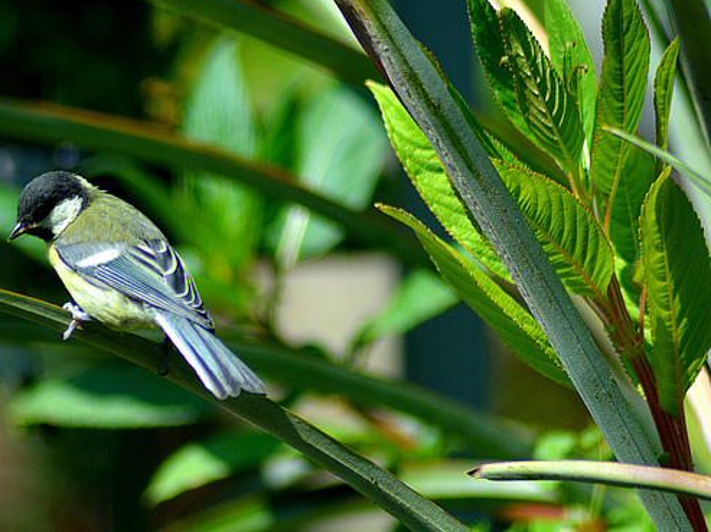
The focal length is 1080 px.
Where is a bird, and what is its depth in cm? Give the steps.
Position in the image: (124, 274)
Edges: (29, 182), (263, 392)
Size in pixels = √((263 - 29)² + (392 - 182)²) = 314 px
True size ≈ 14.3 cm
Distance = focal length · true size / size in pixels = 1080 · 14.3 / 314 = 49.2 cm
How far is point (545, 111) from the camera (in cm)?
34.4
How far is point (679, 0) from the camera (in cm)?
35.8
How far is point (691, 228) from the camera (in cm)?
34.4
